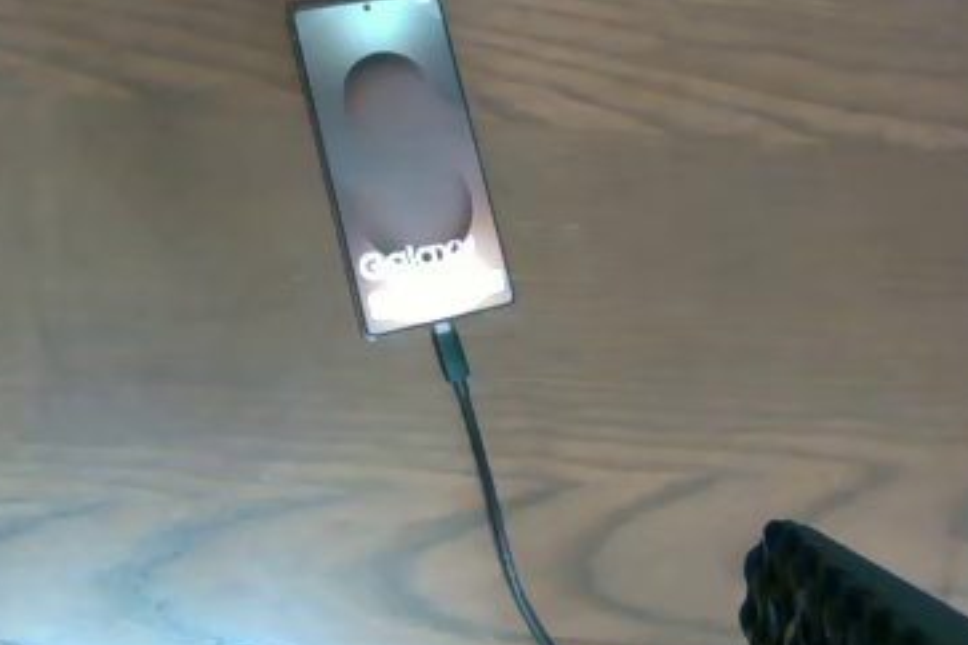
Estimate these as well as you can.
How far are the tips of the gripper jaws from the phone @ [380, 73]?
a: 36.0 inches b: 13.8 inches c: 22.3 inches
Answer: b
